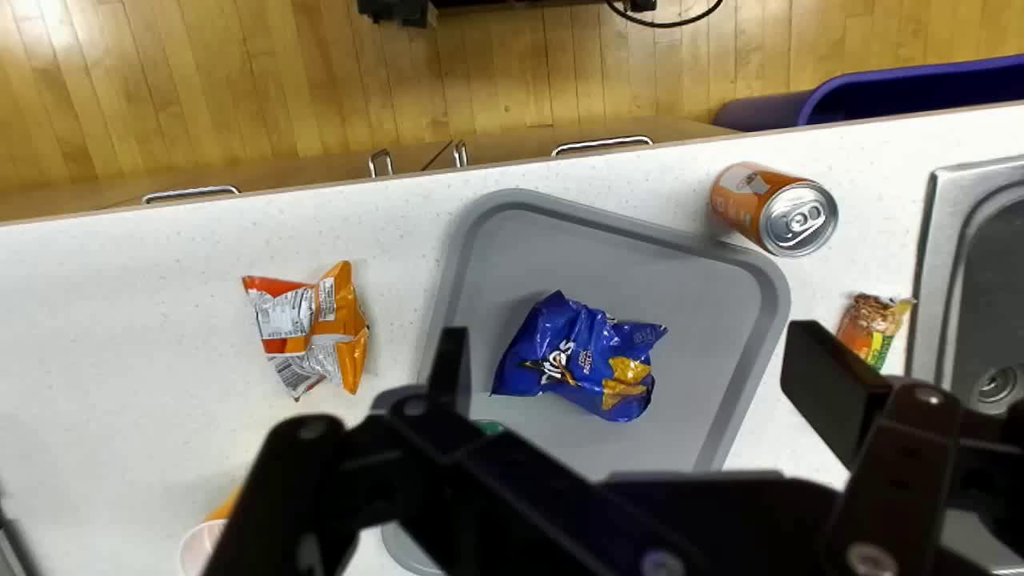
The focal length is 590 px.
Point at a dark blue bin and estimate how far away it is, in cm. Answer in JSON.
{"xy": [879, 91], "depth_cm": 99.7}
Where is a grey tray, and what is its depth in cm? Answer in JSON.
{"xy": [512, 263], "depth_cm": 51.5}
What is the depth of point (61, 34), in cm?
127.9
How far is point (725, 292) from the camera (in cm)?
52.4
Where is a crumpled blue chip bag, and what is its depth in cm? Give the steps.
Position in the image: (577, 358)
Endpoints: (512, 340), (651, 371)
Span in pixels = √((651 − 512)² + (371 − 340)²) = 142 px
Actual span ≈ 11.9 cm
Distance from the camera = focal length × actual span ÷ span in pixels = 590 × 11.9 ÷ 142 = 49.4 cm
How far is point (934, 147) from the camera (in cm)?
48.8
